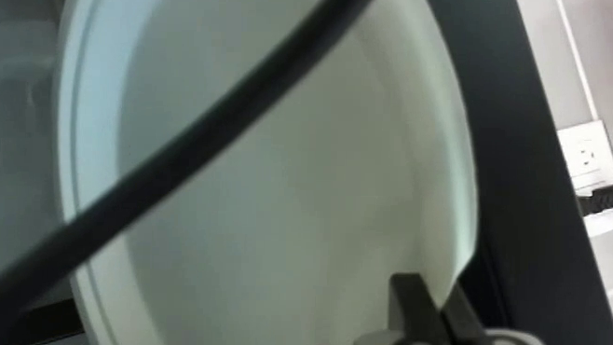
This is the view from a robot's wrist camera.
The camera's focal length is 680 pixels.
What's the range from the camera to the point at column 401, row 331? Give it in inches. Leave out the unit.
5.4
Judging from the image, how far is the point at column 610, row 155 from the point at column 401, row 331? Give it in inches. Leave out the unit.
27.0
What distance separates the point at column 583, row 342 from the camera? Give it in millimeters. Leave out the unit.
243
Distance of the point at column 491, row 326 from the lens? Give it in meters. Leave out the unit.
0.238
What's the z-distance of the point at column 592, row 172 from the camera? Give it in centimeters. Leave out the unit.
73.3
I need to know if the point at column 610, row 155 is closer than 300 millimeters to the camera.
No
